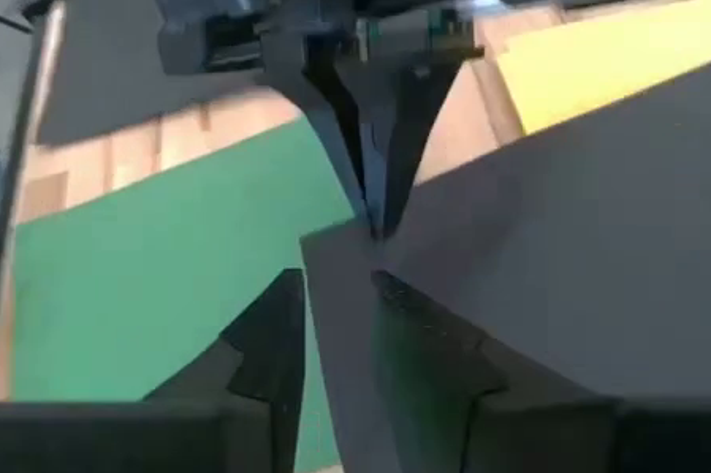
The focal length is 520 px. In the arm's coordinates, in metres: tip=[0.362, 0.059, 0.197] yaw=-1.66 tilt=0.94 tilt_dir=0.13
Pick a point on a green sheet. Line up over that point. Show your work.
Green sheet: pixel (141, 268)
Where the gripper would land: (419, 431)
Offset right in the picture: about -0.184 m
Offset up in the picture: about 0.116 m
Picture right, in the arm's axes = (cos(yaw), sin(yaw)) = (cos(-1.66), sin(-1.66)) = (-0.089, -0.996)
Picture up, in the arm's axes = (-sin(yaw), cos(yaw)) = (0.996, -0.089)
Move = offset right * picture right + offset up * picture up = -0.184 * (-0.089, -0.996) + 0.116 * (0.996, -0.089) = (0.132, 0.173) m
New position = tip + move = (0.362, 0.059) + (0.132, 0.173) = (0.494, 0.232) m
Distance to move = sqrt(0.132^2 + 0.173^2) = 0.218 m
Already lined up (within 0.02 m)? 0.218 >= 0.02, so no
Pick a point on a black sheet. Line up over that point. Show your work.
Black sheet: pixel (113, 89)
Where the gripper would land: (419, 431)
Offset right in the picture: about -0.239 m
Offset up in the picture: about 0.298 m
Picture right, in the arm's axes = (cos(yaw), sin(yaw)) = (cos(-1.66), sin(-1.66)) = (-0.089, -0.996)
Picture up, in the arm's axes = (-sin(yaw), cos(yaw)) = (0.996, -0.089)
Move = offset right * picture right + offset up * picture up = -0.239 * (-0.089, -0.996) + 0.298 * (0.996, -0.089) = (0.318, 0.212) m
New position = tip + move = (0.362, 0.059) + (0.318, 0.212) = (0.680, 0.271) m
Distance to move = sqrt(0.318^2 + 0.212^2) = 0.382 m
Already lined up (within 0.02 m)? 0.382 >= 0.02, so no
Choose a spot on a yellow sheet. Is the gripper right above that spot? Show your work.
Yellow sheet: pixel (577, 65)
Where the gripper would land: (419, 431)
Offset right in the picture: about 0.133 m
Offset up in the picture: about 0.223 m
Picture right, in the arm's axes = (cos(yaw), sin(yaw)) = (cos(-1.66), sin(-1.66)) = (-0.089, -0.996)
Picture up, in the arm's axes = (-sin(yaw), cos(yaw)) = (0.996, -0.089)
Move = offset right * picture right + offset up * picture up = 0.133 * (-0.089, -0.996) + 0.223 * (0.996, -0.089) = (0.210, -0.152) m
New position = tip + move = (0.362, 0.059) + (0.210, -0.152) = (0.572, -0.093) m
Distance to move = sqrt(0.210^2 + (-0.152)^2) = 0.259 m
Lined up (within 0.02 m)? 0.259 >= 0.02, so no
